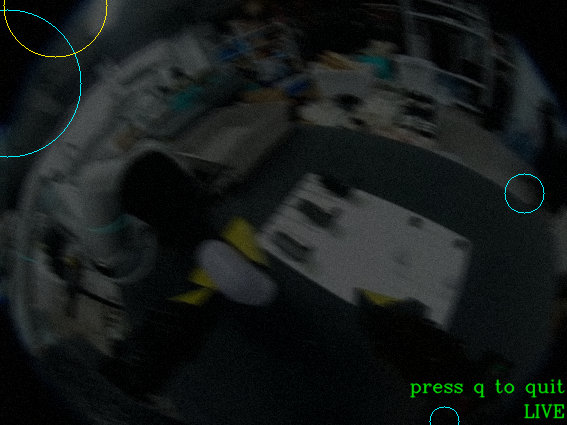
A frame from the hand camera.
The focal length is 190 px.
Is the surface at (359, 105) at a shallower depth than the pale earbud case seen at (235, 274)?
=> No.
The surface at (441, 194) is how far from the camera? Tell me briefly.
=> The camera is 237 millimetres from the surface at (441, 194).
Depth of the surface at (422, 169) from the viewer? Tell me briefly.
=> Its depth is about 276 millimetres.
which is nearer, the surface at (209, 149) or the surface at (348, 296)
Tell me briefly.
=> Should be the surface at (348, 296).
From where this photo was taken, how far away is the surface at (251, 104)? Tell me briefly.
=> About 1403 millimetres.
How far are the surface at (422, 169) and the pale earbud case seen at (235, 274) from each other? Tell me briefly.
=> Close to 357 millimetres.
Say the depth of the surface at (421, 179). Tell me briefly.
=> The surface at (421, 179) sits about 266 millimetres away.
